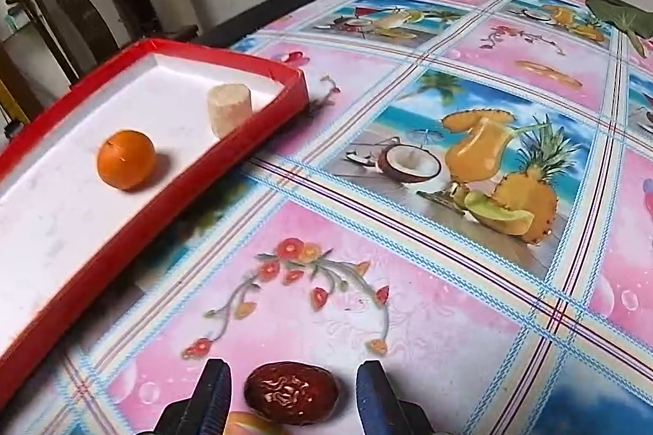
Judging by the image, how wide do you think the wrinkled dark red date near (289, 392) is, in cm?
Somewhere near 2.1 cm.
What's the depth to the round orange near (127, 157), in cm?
Approximately 19.5 cm.
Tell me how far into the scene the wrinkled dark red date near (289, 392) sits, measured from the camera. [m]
The depth is 0.121 m.
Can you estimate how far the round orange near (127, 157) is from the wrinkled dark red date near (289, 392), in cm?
Around 15.7 cm, point to point.
